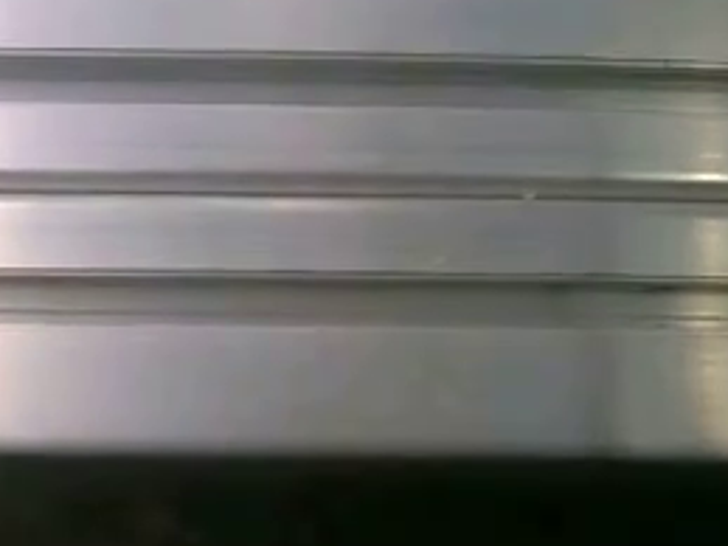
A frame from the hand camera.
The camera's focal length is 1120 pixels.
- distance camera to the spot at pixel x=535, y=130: 0.211 m
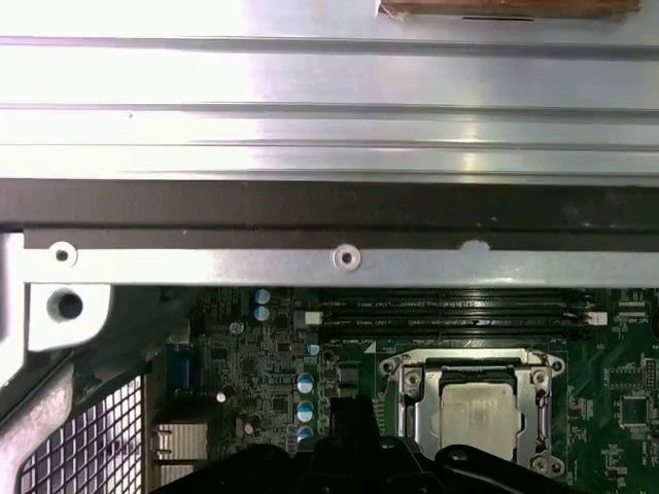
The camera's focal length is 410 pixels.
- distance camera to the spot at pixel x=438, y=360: 0.220 m
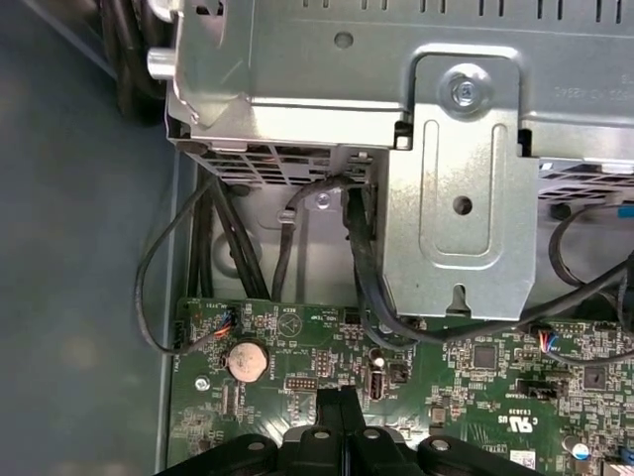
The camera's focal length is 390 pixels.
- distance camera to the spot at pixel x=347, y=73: 0.126 m
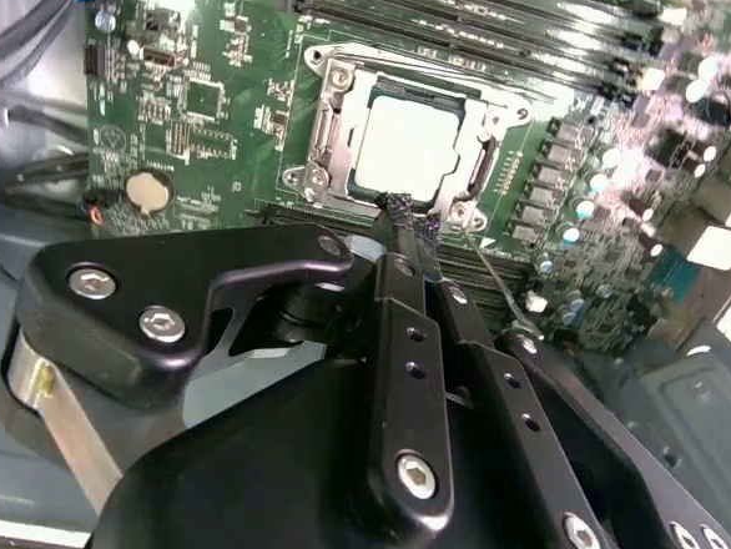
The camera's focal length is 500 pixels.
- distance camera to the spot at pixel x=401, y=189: 0.231 m
